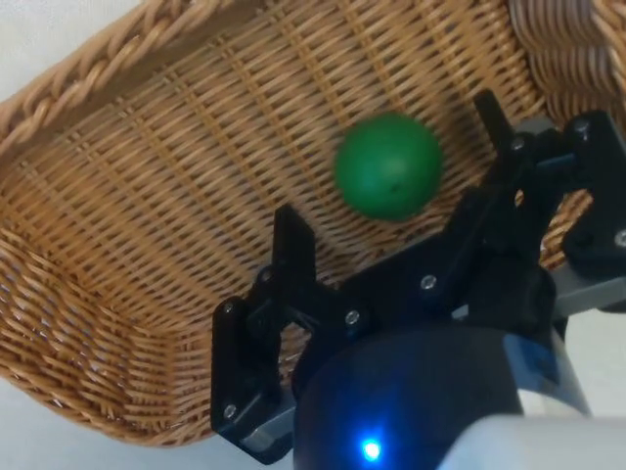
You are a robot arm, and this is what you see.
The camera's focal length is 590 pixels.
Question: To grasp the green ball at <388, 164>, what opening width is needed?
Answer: I'd put it at 44 millimeters.

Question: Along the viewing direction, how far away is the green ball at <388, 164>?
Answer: 235 millimeters.

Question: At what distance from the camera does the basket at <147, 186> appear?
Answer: 273 millimeters.

